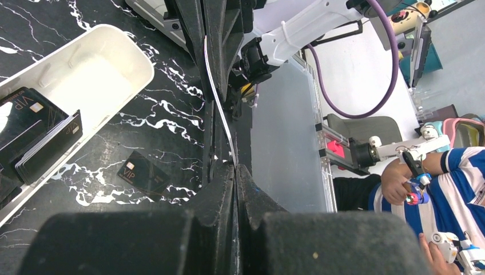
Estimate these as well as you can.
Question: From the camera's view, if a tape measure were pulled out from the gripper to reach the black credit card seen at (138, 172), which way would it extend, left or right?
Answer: left

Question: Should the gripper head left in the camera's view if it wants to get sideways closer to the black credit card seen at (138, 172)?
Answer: yes

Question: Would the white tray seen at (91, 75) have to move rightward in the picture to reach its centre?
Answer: yes

